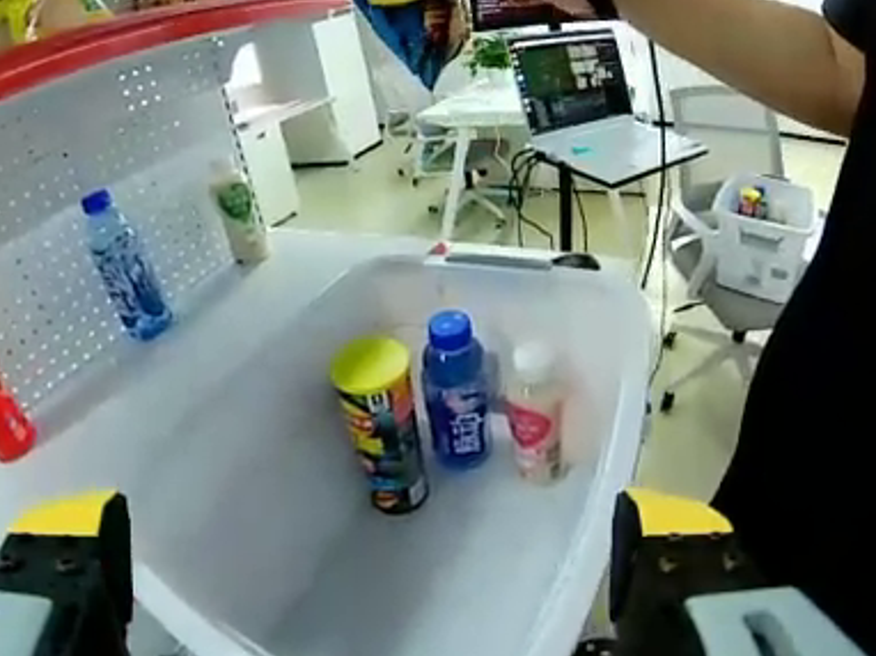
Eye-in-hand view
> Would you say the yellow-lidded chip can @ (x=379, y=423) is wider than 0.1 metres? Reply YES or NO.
NO
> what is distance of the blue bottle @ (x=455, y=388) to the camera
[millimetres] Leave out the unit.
446
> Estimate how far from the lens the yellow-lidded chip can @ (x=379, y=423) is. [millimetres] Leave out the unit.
407
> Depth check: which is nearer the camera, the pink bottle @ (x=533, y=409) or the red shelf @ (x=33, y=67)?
red shelf
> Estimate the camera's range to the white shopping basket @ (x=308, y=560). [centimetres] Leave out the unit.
43.6
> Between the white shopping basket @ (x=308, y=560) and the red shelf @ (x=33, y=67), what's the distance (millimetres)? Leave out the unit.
517
